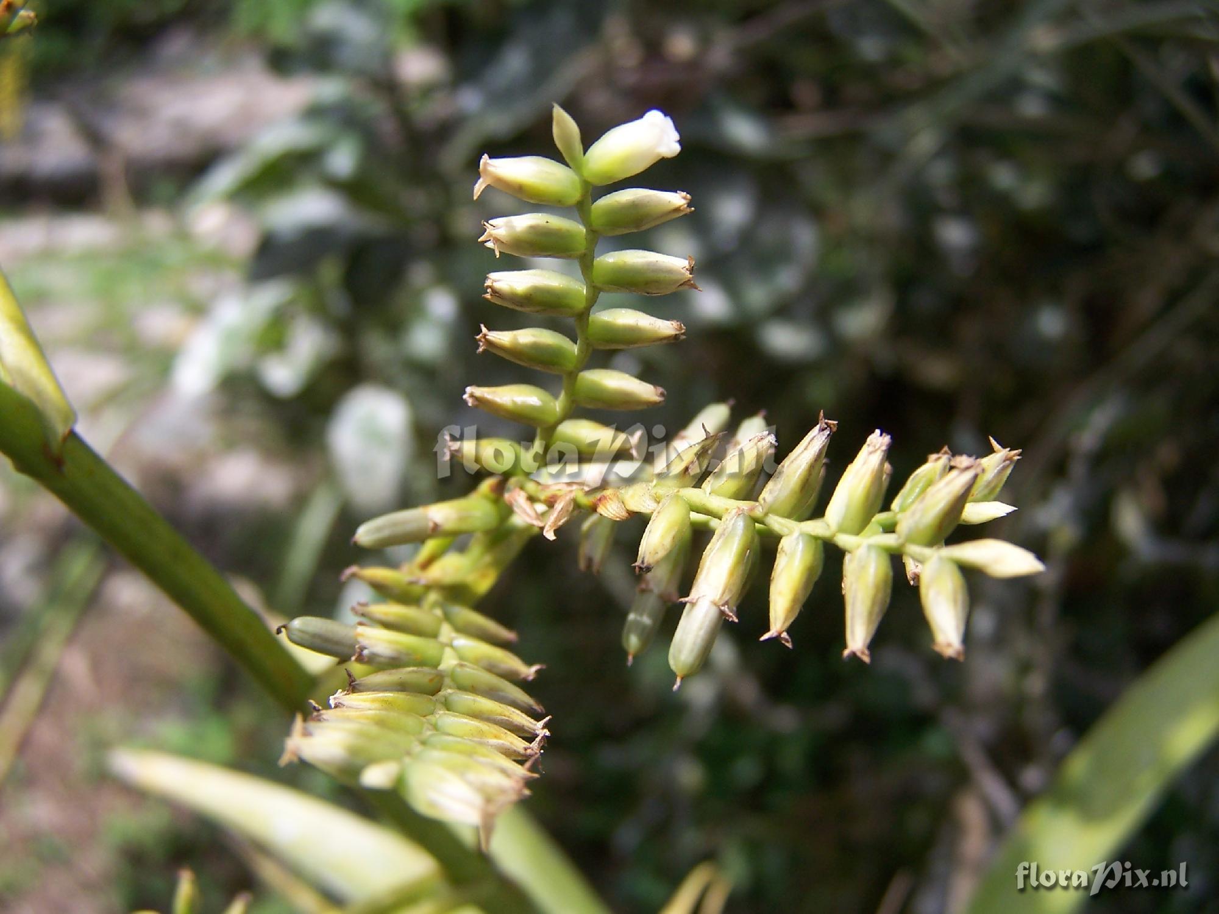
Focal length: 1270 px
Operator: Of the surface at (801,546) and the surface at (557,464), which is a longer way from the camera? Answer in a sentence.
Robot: Of the surface at (801,546) and the surface at (557,464), the one farther from the camera is the surface at (557,464).
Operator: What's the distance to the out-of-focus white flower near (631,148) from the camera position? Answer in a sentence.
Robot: The camera is separated from the out-of-focus white flower near (631,148) by 127 millimeters.
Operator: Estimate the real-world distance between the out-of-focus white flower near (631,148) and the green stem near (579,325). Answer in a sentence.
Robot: A straight line from the out-of-focus white flower near (631,148) to the green stem near (579,325) would be 19 millimeters long.
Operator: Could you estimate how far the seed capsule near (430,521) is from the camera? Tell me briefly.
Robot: The depth of the seed capsule near (430,521) is 137 millimeters.
